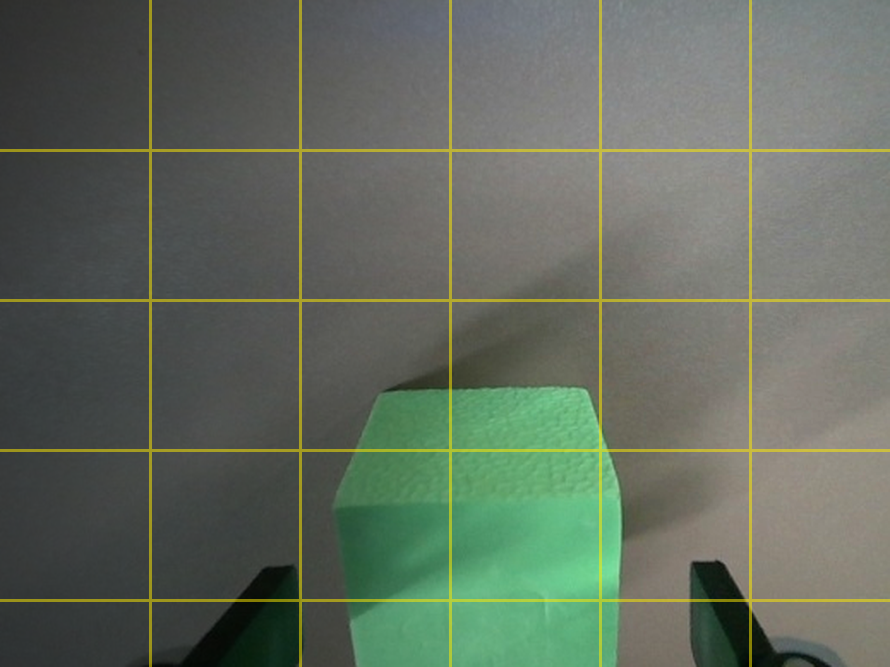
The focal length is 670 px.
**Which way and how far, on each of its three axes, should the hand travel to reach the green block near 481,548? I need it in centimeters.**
0.2 to the left, 1.9 up and 2.7 back

